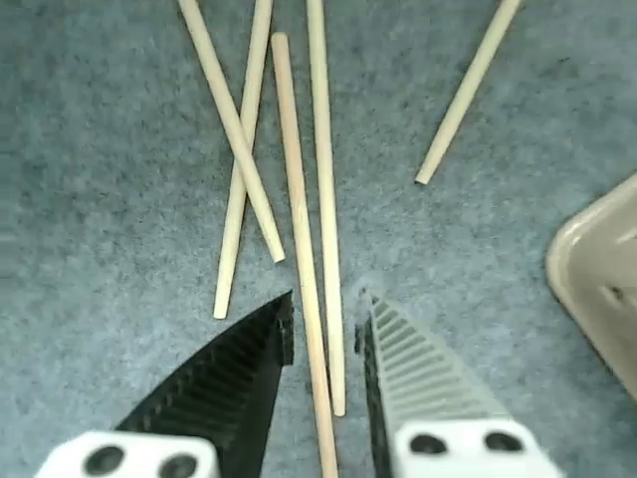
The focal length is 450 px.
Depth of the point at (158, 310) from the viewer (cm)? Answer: 16.4 centimetres
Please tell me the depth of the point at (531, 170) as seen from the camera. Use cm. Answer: 15.6 centimetres
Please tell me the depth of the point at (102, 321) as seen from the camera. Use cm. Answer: 16.4 centimetres
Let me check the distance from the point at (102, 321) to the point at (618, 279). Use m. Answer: 0.170 metres
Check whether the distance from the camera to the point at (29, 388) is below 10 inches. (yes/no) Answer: Yes
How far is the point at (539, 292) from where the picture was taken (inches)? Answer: 6.3 inches
